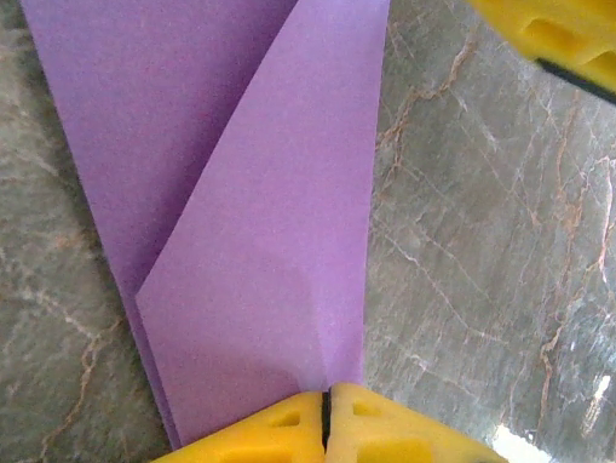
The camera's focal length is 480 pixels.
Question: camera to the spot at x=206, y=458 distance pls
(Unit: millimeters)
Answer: 67 mm

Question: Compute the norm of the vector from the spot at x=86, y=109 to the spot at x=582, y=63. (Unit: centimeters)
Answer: 8.3 cm

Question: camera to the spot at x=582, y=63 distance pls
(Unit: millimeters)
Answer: 84 mm

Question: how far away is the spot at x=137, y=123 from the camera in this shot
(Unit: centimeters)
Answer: 7.1 cm

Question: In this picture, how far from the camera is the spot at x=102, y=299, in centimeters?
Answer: 7.2 cm

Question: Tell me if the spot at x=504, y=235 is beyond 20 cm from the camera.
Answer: no

